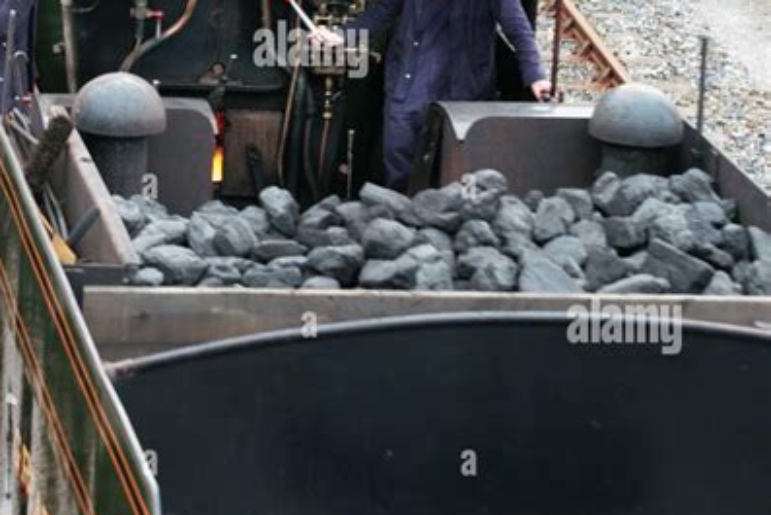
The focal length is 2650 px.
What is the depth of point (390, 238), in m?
7.406
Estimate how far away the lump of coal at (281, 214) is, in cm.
786.3
